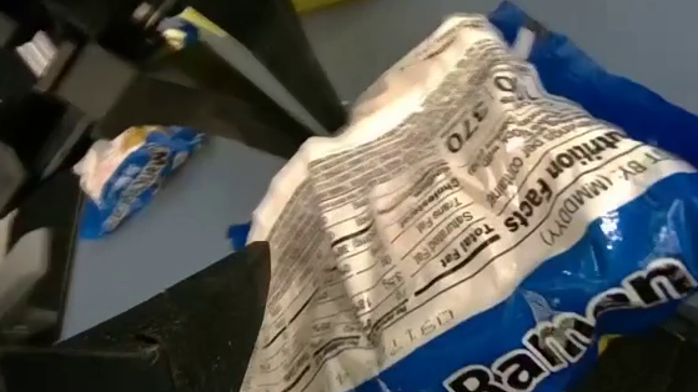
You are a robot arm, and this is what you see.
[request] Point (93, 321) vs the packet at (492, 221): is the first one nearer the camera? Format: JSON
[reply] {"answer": false}
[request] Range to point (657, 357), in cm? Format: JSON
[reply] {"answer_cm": 6.1}
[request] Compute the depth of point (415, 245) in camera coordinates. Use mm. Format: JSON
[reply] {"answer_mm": 82}
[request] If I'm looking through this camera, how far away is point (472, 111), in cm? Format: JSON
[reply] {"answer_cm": 8.6}
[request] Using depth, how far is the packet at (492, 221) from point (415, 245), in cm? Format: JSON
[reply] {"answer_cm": 1.6}
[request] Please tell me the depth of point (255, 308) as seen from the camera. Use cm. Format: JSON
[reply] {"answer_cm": 9.6}
